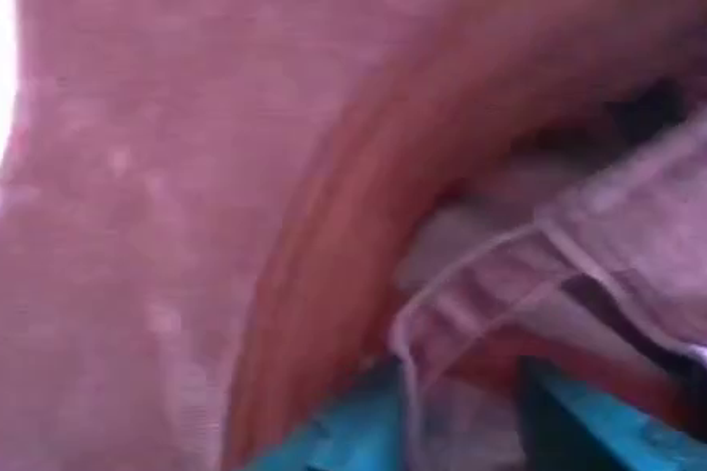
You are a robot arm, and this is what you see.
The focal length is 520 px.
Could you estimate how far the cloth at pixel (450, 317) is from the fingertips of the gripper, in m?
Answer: 0.013 m
